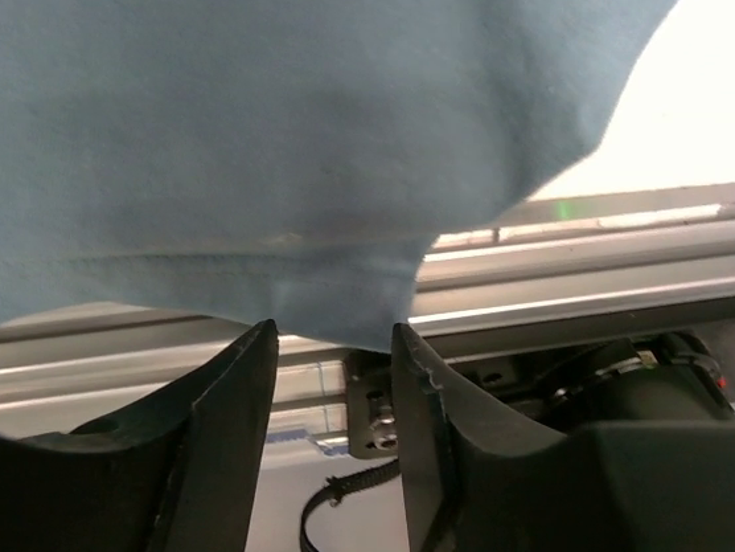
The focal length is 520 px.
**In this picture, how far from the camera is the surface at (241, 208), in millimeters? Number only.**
114

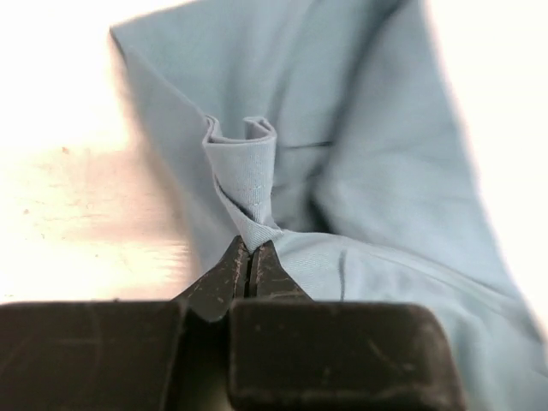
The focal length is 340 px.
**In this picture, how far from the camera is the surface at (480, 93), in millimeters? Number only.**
307

